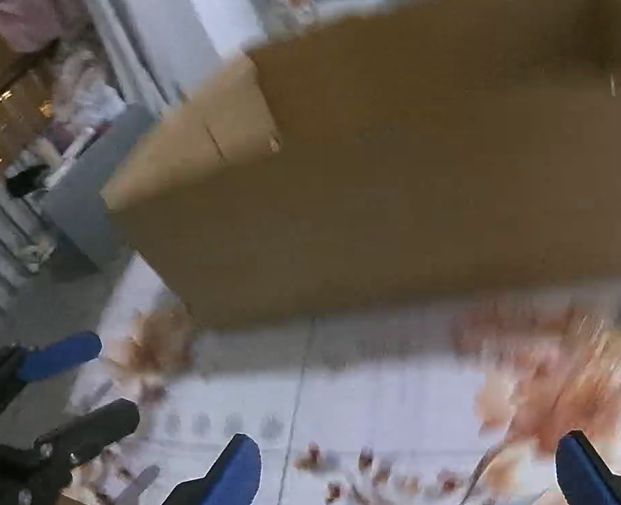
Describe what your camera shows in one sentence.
A brown cardboard box sits on a white surface with a reddish-brown floral pattern, with blue-tipped gripper fingers at the lower edge and a blurry, cluttered room in the background.
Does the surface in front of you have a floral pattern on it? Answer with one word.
Yes
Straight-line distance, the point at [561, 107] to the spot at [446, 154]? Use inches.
Close to 2.1 in.
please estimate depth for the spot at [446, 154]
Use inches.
The camera is 6.5 in from the spot at [446, 154].
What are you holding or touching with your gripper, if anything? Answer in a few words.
Nothing
